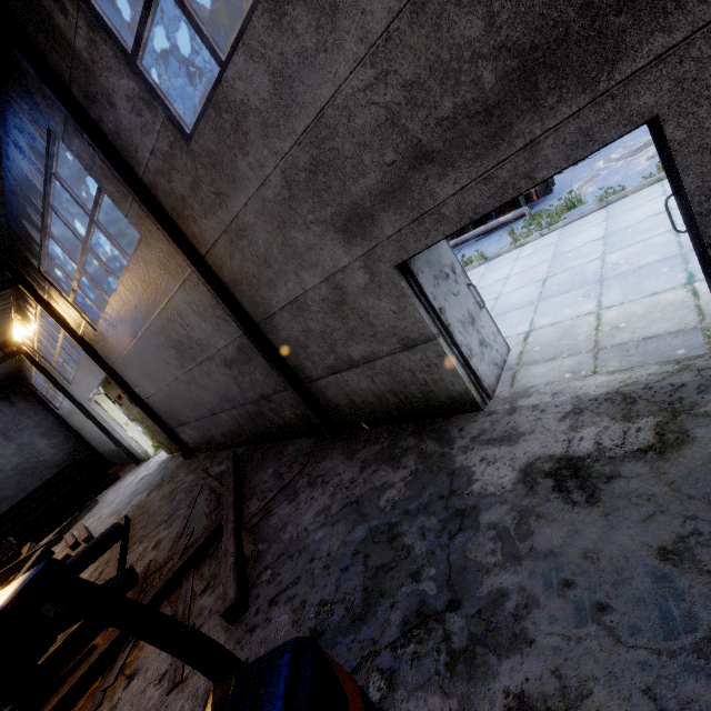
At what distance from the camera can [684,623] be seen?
6.46ft

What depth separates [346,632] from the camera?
318cm

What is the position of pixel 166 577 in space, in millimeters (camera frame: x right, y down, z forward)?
(-2933, 3431, 5504)

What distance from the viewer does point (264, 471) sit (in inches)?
289

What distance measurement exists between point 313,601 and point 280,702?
2296 mm

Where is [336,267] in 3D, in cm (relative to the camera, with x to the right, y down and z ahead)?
(-24, -110, 444)

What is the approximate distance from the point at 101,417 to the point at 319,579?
17.0 metres

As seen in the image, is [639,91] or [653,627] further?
[639,91]

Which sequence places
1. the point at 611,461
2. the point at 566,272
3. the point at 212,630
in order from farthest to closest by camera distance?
the point at 566,272 > the point at 212,630 > the point at 611,461

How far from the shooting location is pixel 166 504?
956cm

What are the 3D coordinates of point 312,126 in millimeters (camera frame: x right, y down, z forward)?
(-427, -2289, 3547)

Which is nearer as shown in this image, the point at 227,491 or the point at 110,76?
the point at 110,76

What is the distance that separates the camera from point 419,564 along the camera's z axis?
330cm

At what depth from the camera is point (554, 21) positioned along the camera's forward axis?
7.66 feet

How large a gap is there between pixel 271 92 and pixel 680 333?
16.3 feet

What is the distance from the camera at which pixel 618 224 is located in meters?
7.14

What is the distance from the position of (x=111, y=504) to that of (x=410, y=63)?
665 inches

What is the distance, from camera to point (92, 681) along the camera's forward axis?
15.1 feet

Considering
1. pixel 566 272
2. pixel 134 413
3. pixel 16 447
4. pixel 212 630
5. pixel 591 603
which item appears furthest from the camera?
pixel 16 447

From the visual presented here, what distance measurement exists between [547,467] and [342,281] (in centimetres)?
304

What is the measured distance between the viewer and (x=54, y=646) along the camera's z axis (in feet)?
21.4

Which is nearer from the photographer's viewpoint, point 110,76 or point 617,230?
point 110,76

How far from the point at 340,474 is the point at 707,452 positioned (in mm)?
4148
